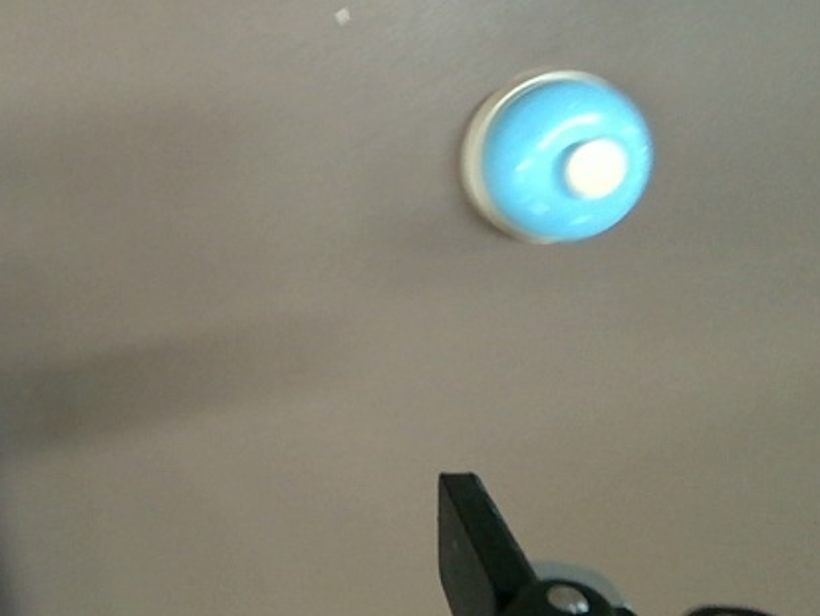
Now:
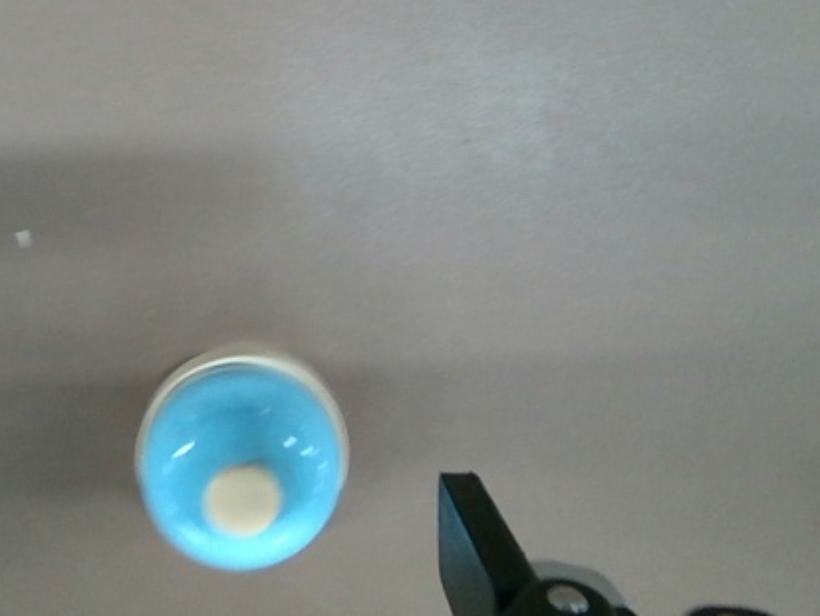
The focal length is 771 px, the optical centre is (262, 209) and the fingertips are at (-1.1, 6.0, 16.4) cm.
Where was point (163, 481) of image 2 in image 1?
[521, 191]
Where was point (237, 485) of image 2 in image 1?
[588, 165]
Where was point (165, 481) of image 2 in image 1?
[523, 190]
